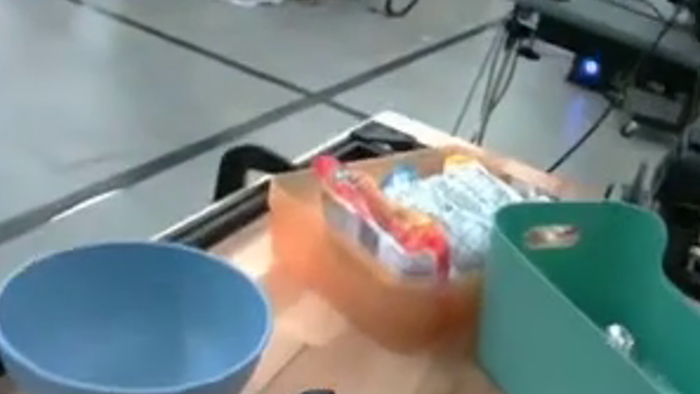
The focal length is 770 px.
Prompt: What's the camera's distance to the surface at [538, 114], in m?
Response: 3.662 m.

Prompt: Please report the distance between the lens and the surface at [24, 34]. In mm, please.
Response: 3516 mm.

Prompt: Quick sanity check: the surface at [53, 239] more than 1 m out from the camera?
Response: Yes.

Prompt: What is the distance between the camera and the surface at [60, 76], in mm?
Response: 3207 mm.

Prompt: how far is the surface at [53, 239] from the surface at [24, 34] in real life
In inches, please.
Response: 62.0 in.

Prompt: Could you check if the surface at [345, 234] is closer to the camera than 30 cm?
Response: No.

